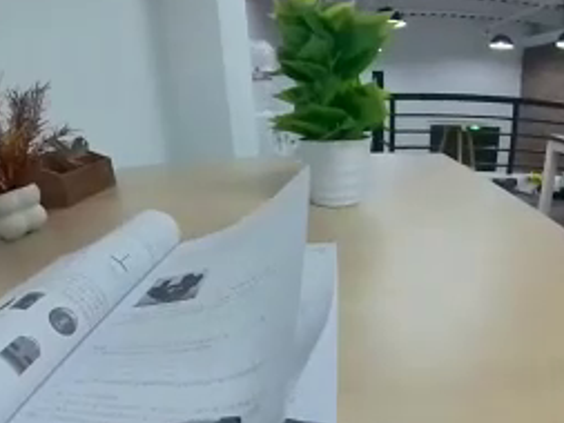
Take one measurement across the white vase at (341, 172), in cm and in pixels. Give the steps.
Physical size ≈ 7.9 cm
Opposite edges: (311, 174), (367, 171)
Size in the image = √((367 - 311)² + (174 - 171)²) = 56 px
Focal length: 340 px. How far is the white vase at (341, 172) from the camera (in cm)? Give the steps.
Depth = focal length · physical size / size in the image = 340 · 7.9 / 56 = 48.0 cm
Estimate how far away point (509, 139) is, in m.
3.178
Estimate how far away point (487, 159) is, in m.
3.226
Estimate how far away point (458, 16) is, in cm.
399.6
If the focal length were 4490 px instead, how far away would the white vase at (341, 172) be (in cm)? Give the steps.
Depth = focal length · physical size / size in the image = 4490 · 7.9 / 56 = 633.4 cm
